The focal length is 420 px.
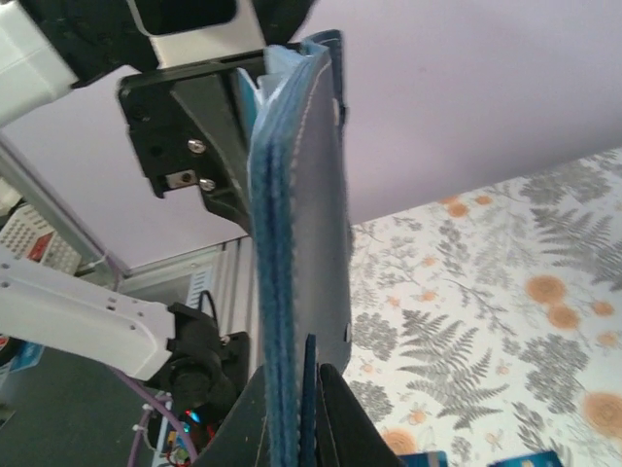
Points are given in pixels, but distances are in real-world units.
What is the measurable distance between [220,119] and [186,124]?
2.0cm

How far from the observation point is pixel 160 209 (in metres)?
0.695

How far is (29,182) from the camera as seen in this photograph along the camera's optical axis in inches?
24.43

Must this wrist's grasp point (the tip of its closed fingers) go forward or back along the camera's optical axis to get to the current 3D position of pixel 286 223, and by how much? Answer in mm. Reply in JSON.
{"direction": "back", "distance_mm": 37}

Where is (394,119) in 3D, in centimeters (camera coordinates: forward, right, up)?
(60.1, 11.8, 16.3)

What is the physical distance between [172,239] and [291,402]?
0.718 m

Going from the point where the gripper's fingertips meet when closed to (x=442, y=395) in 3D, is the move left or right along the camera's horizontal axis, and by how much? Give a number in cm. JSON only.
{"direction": "right", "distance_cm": 14.0}

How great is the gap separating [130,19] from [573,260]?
1.704ft

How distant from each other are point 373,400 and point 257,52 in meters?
0.388

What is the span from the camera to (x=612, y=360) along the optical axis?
413mm

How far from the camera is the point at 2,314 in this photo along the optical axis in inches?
12.76

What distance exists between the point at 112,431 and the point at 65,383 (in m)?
0.149

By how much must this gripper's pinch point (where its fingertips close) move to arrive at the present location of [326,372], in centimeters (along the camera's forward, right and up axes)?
(-1.1, 0.5, 0.7)

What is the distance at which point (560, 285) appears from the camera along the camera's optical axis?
48.8cm

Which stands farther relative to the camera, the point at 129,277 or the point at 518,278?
the point at 129,277

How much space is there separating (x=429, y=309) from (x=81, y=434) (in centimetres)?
49.2

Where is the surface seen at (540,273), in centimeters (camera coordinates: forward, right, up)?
(50.7, 27.4, -4.8)

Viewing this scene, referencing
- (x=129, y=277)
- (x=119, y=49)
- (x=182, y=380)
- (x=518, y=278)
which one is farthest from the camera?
(x=129, y=277)

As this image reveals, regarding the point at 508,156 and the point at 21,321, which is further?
the point at 508,156

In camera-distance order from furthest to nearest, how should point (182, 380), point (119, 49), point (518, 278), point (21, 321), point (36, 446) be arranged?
point (36, 446)
point (518, 278)
point (182, 380)
point (21, 321)
point (119, 49)

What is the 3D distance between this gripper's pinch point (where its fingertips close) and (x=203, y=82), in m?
0.139

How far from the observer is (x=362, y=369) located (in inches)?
19.38

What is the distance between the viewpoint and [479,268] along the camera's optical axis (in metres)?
0.541

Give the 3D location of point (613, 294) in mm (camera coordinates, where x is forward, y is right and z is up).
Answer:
(460, 327, -66)

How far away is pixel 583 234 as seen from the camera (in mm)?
526

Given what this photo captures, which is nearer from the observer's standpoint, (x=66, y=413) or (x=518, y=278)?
(x=518, y=278)

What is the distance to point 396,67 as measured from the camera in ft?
1.820
